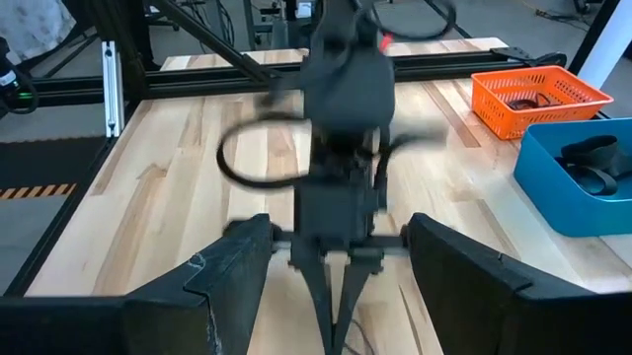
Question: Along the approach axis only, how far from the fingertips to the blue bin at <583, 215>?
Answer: 18 cm

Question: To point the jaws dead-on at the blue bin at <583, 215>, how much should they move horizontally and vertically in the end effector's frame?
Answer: 25 cm to the right and 9 cm down

